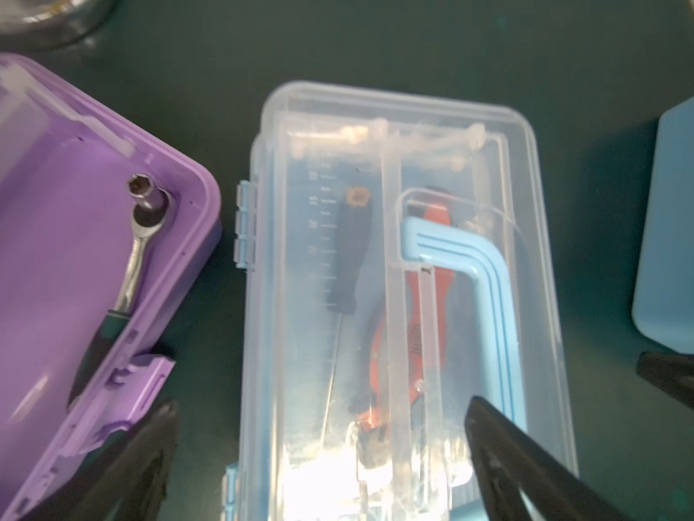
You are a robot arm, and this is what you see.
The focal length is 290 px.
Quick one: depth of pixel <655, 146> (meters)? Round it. 0.35 meters.
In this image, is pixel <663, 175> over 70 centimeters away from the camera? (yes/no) No.
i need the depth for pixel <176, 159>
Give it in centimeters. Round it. 16 centimeters.
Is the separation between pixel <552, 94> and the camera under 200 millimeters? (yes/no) No.
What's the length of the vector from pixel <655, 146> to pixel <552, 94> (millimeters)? 134 millimeters.
